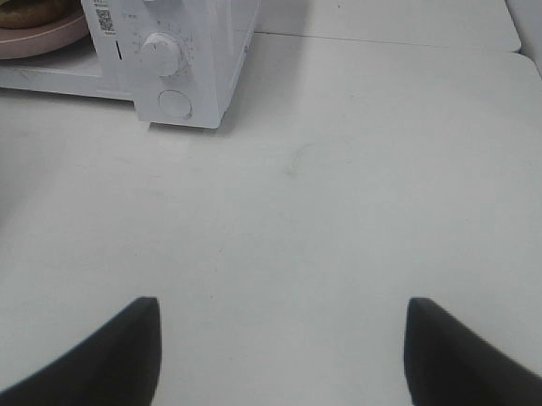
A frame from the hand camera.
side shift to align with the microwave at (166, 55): 103 mm to the left.
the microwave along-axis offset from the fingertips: 365 mm.
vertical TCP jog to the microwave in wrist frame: 47 mm up.
